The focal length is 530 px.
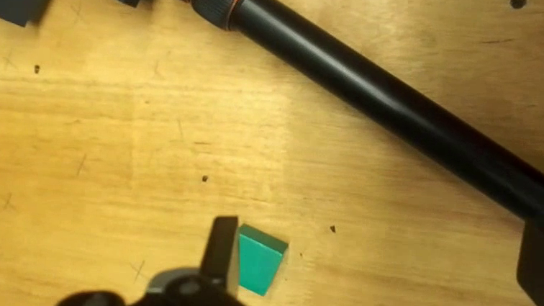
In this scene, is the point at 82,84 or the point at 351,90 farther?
the point at 82,84

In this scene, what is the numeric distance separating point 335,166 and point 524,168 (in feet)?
0.360

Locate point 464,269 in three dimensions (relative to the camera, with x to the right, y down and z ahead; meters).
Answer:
(0.121, 0.073, 0.326)

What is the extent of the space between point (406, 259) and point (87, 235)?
0.220 meters

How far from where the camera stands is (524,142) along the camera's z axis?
314 millimetres

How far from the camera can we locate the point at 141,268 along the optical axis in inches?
14.48

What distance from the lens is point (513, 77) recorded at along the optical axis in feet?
1.026

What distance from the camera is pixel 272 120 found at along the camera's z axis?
34.2 centimetres

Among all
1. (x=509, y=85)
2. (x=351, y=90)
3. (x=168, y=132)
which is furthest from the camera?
(x=168, y=132)

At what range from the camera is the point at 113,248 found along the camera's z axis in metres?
0.370

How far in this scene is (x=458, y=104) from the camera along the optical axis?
12.62 inches

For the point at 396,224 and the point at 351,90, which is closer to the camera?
the point at 351,90

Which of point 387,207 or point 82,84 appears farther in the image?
point 82,84

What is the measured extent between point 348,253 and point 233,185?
0.087m

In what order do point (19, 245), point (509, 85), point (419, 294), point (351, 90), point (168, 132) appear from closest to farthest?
point (351, 90) → point (509, 85) → point (419, 294) → point (168, 132) → point (19, 245)

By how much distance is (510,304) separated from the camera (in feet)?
1.059

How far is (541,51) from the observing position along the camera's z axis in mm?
309

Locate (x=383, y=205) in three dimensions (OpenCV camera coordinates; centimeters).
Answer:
(7.1, 3.3, 33.2)

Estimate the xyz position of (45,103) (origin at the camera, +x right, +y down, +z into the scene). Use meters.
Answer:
(-0.157, -0.034, 0.371)

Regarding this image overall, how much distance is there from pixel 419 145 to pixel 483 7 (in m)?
0.096

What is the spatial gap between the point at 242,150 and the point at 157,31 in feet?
0.317

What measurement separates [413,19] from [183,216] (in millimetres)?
196

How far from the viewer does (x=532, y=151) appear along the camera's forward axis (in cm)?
31.3
